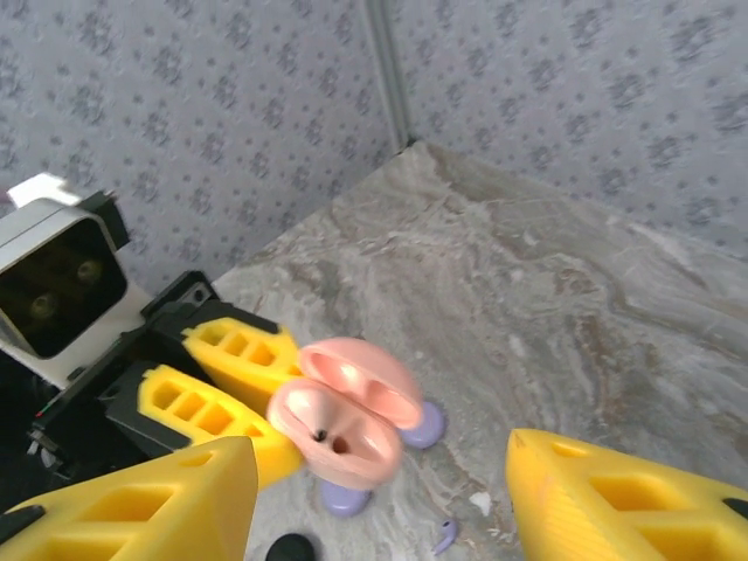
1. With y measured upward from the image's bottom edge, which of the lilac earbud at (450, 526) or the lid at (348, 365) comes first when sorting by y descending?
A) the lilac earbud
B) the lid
B
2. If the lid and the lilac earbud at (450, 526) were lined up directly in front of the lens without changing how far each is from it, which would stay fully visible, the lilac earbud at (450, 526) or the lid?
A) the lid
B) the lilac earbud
A
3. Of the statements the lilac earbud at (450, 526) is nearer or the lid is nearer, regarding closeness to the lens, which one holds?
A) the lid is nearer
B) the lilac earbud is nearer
A
